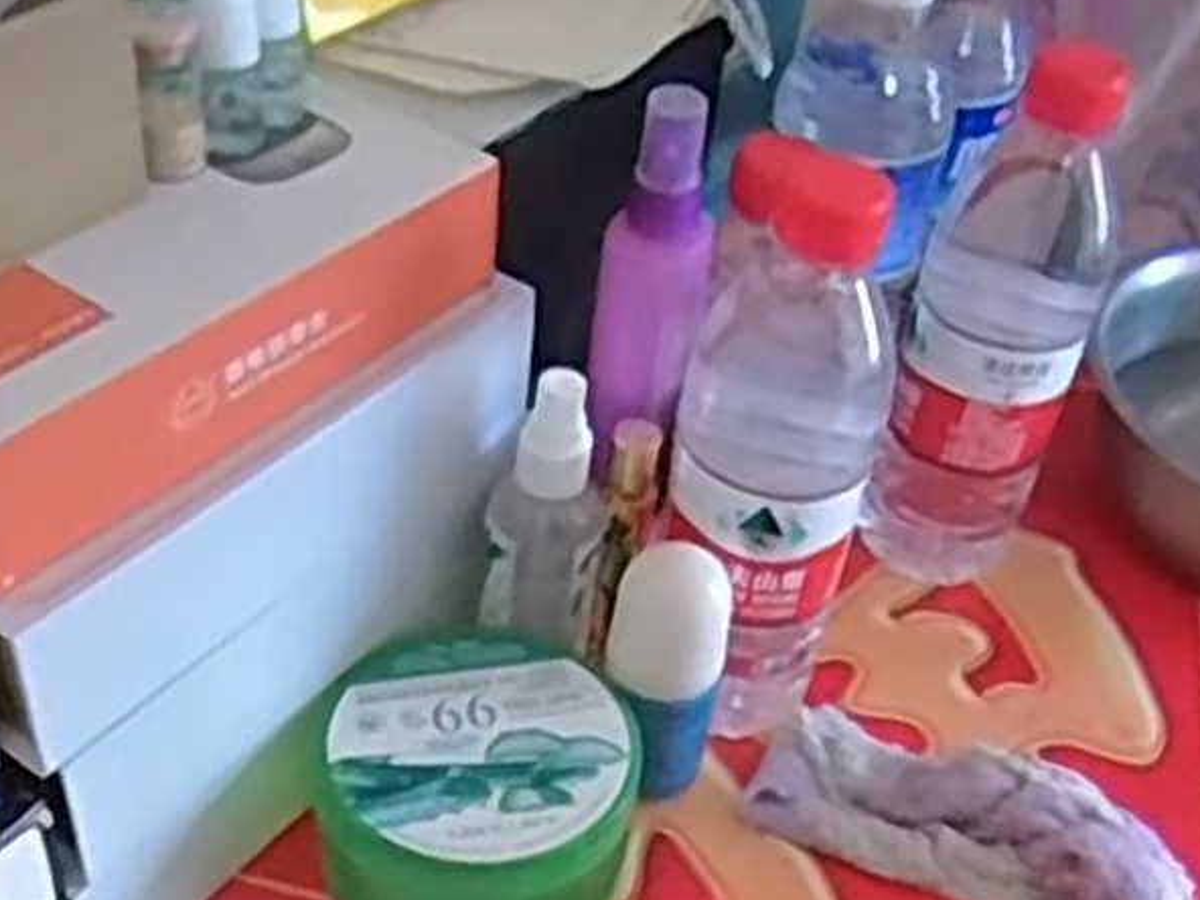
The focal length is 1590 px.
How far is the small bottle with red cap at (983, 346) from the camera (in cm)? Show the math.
Edge pixels: (1092, 41), (912, 580)
Actual size ≈ 20.7 cm
Size in pixels = sqrt((1092 - 912)^2 + (580 - 41)^2) = 568 px
Distance from the camera = focal length * actual size / size in pixels = 1590 * 20.7 / 568 = 57.9 cm
